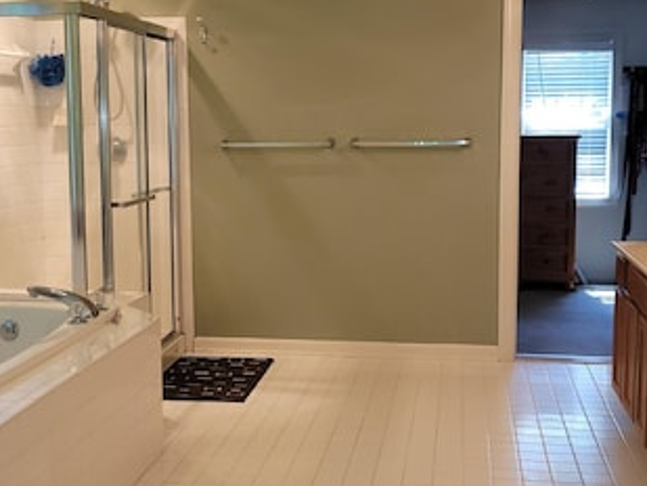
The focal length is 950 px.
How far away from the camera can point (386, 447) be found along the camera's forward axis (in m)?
3.92

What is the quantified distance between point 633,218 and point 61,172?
4.79m

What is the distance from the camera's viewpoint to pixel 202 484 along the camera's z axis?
3.49 m

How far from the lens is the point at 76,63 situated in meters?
3.81

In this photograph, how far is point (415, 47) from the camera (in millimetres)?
5049

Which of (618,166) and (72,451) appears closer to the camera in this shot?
(72,451)

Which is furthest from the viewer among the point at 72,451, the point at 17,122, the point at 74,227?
the point at 17,122

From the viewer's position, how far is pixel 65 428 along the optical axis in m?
2.89

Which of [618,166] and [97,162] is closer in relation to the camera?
[97,162]

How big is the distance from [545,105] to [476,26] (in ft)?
9.31

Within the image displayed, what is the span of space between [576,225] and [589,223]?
173 mm

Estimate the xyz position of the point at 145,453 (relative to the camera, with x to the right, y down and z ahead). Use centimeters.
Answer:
(-68, 81, 362)

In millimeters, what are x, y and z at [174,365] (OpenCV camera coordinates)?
(-798, 655, 5060)

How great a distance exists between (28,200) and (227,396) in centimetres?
142

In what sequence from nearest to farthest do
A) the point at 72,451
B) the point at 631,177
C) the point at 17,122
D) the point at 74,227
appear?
the point at 72,451, the point at 74,227, the point at 17,122, the point at 631,177

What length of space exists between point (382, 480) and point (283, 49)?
2.52 meters

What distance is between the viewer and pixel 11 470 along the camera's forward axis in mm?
2534

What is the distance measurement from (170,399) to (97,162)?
3.86 ft

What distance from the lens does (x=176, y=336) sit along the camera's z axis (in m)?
5.28

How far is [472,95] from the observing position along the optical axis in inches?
199

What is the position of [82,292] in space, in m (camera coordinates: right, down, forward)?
(-0.99, 0.20, 3.85)

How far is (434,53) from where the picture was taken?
5.04 m

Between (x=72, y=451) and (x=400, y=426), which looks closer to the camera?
(x=72, y=451)
